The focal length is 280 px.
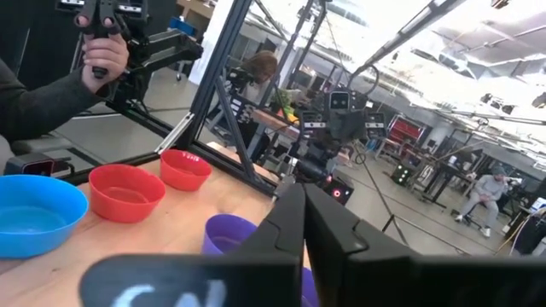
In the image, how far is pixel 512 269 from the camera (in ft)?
0.12

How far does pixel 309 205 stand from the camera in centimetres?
8.8

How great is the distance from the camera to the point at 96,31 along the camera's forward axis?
0.45 metres

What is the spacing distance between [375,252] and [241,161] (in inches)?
34.90

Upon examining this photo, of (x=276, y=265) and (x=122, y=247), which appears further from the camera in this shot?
(x=122, y=247)

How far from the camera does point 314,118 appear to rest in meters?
0.57

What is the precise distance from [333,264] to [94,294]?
0.05 metres

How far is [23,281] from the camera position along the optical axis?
0.30 m

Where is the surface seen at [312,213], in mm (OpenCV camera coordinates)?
(11, 18, 84)

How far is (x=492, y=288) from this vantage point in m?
0.04

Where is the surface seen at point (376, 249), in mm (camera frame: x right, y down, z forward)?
(22, 20, 59)

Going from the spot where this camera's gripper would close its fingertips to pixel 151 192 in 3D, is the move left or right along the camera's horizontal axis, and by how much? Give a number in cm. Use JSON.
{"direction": "left", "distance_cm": 24.9}

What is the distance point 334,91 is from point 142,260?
598 millimetres

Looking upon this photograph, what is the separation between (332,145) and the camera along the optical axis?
0.59m

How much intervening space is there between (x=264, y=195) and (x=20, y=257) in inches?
22.07

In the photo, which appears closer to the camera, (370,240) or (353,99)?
(370,240)

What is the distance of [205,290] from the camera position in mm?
37

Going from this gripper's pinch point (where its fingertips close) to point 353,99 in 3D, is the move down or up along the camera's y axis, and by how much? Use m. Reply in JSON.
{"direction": "up", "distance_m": 0.142}

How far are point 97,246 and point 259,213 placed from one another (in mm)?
377

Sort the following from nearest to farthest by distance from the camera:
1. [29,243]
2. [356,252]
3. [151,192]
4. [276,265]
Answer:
1. [276,265]
2. [356,252]
3. [29,243]
4. [151,192]

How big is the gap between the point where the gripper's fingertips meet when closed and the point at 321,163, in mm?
599

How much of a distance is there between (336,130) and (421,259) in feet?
1.80

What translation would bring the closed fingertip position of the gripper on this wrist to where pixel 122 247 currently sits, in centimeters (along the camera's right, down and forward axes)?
(-23.6, 11.8, 30.0)

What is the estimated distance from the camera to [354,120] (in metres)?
0.57

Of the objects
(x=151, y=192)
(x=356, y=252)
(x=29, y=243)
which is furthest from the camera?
(x=151, y=192)

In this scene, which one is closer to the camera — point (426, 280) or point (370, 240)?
point (426, 280)

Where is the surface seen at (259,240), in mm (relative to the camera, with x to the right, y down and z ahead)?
(-3, 19, 62)
